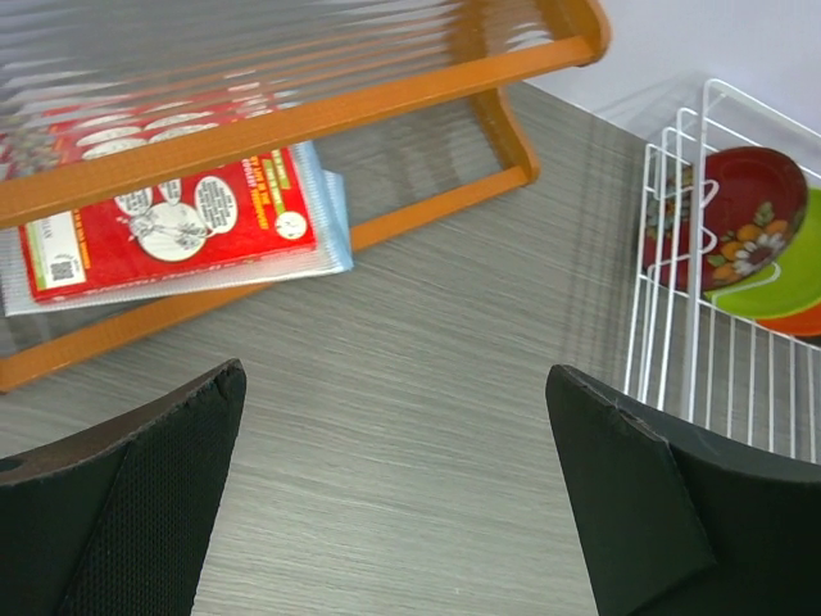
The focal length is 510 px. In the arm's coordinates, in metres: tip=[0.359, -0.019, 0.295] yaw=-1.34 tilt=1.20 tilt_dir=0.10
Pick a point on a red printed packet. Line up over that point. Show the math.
Red printed packet: at (178, 225)
Spot straight below the gripper: (295, 432)
Offset right in the picture ~ -0.099 m
Offset up in the picture ~ 0.144 m
Picture right, in the arm's axes = (cos(yaw), sin(yaw)) = (cos(-1.34), sin(-1.34)) = (0.229, -0.973)
Picture up, in the arm's axes = (-sin(yaw), cos(yaw)) = (0.973, 0.229)
Move = offset right * picture right + offset up * picture up = -0.099 * (0.229, -0.973) + 0.144 * (0.973, 0.229) = (0.117, 0.129) m
New position = tip + move = (0.359, -0.019) + (0.117, 0.129) = (0.476, 0.110) m
Distance to move = sqrt(0.117**2 + 0.129**2) = 0.174 m
Already lined up (within 0.02 m)? 0.174 >= 0.02, so no
